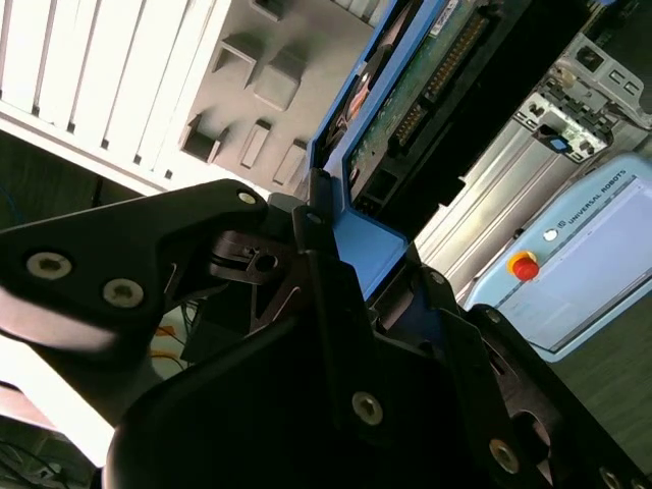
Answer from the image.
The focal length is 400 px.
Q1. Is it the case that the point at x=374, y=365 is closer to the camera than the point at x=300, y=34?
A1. Yep.

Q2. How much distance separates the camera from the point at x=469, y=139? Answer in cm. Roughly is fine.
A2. 12

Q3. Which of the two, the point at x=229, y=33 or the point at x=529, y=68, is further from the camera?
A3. point at x=229, y=33

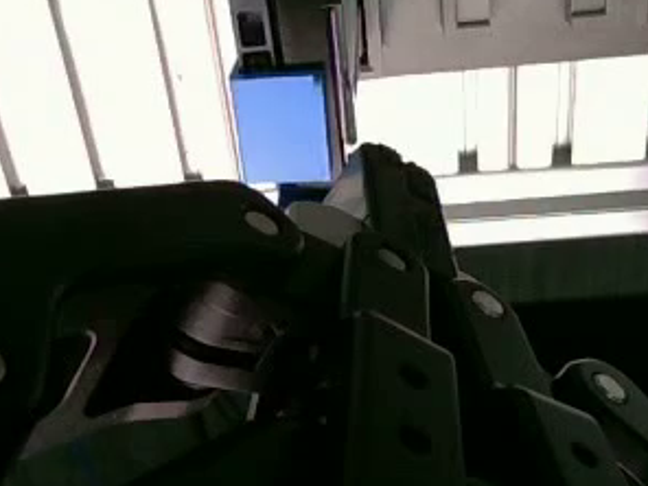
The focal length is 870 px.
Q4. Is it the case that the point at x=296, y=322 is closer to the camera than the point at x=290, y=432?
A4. Nope.

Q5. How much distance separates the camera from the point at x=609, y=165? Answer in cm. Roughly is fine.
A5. 37

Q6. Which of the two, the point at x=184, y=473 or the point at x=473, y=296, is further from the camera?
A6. point at x=473, y=296

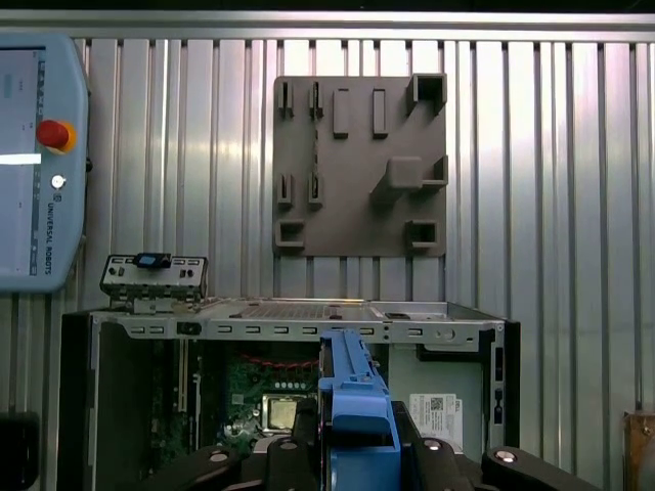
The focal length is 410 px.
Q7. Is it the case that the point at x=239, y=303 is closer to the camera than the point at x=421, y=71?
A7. Yep.

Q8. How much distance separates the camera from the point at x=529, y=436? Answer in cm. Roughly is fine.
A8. 48

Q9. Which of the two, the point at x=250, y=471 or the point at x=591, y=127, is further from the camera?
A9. point at x=591, y=127

